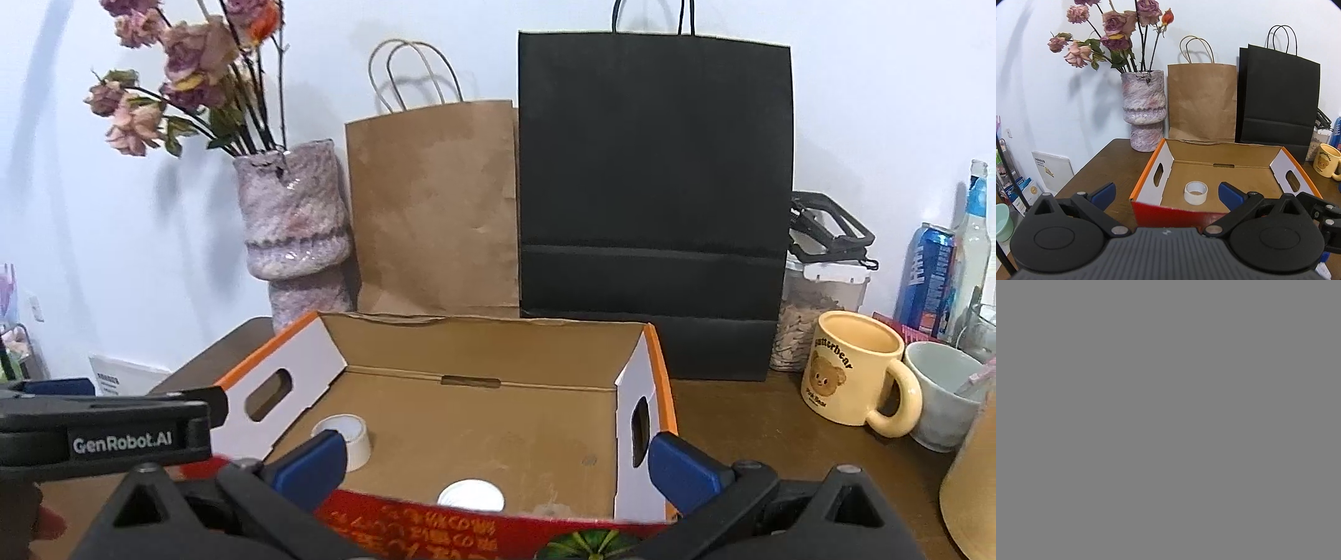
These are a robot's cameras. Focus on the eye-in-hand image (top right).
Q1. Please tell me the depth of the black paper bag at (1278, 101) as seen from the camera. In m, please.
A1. ~0.347m

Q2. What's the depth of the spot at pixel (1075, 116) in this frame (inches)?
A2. ~25.0in

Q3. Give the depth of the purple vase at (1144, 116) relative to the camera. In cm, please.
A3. ~42.9cm

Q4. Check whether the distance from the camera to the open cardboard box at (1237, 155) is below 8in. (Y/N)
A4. N

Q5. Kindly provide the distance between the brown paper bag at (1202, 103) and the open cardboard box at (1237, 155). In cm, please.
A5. ~17.5cm

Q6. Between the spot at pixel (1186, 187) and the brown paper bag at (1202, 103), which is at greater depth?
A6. The brown paper bag at (1202, 103)

